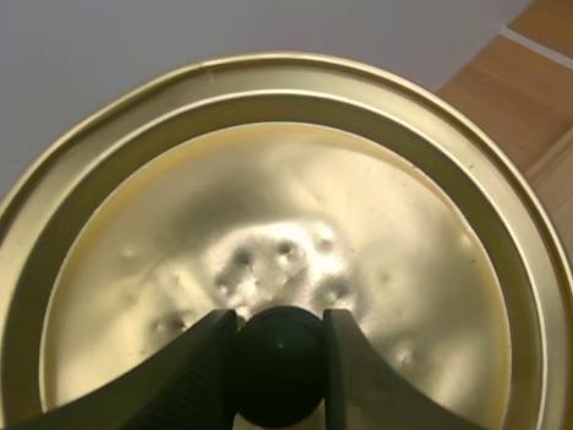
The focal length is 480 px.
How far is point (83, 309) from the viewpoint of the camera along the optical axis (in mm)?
139

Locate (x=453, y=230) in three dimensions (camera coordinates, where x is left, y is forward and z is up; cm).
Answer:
(-4.9, 13.7, -0.5)

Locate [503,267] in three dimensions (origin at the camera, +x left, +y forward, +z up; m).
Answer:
(-0.063, 0.133, -0.015)

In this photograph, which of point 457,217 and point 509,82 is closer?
point 457,217

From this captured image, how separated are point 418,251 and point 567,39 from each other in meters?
0.505

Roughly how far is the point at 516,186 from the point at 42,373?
143 mm

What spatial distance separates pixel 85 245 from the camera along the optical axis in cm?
14.0

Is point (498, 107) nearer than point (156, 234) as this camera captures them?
No

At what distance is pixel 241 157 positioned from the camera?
142mm

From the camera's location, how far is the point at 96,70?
0.932ft

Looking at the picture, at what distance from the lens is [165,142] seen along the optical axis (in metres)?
0.141

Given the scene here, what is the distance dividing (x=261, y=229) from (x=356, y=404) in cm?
7.5

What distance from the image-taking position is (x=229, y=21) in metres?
0.318

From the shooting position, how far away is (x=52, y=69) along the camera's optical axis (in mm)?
269

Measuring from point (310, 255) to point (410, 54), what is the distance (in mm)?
388

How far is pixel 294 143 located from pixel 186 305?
56mm

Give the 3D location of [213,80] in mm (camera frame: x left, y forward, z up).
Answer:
(21, 138, 39)

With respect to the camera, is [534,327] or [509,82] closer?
[534,327]

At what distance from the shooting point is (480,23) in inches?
19.99

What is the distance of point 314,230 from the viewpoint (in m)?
0.138

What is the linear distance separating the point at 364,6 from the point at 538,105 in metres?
0.232
